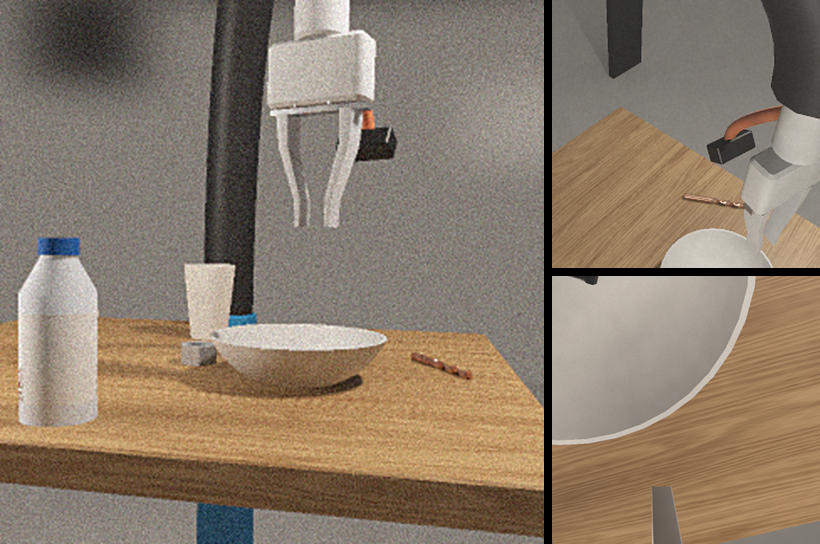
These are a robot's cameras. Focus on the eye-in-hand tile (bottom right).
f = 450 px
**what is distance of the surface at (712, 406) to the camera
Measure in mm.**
276 millimeters

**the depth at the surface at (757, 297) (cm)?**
23.8 centimeters

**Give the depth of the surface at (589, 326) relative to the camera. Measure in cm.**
23.4 centimeters

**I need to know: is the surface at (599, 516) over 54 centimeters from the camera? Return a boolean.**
False

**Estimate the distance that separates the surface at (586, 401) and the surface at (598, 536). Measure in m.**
0.143 meters

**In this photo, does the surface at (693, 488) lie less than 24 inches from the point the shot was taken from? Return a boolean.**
True

